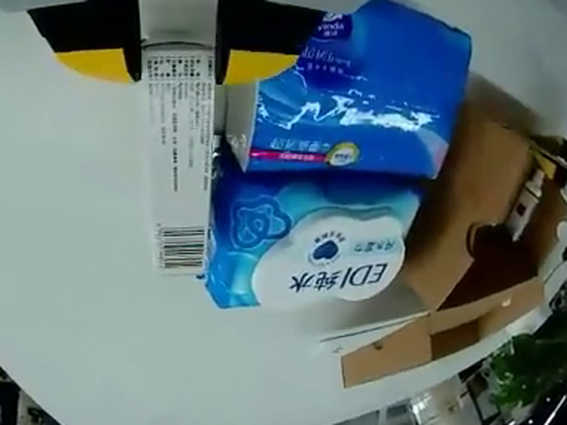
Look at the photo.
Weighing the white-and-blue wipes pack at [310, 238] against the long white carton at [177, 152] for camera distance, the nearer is the long white carton.
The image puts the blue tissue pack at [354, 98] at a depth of 5.2 in.
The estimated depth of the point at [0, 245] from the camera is 6.8 in.
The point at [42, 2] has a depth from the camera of 1.7 in.
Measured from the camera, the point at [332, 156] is 5.8 in away.
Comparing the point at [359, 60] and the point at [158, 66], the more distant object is the point at [359, 60].
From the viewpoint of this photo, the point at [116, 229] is 8.0 in away.
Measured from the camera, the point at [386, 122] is 5.7 in away.
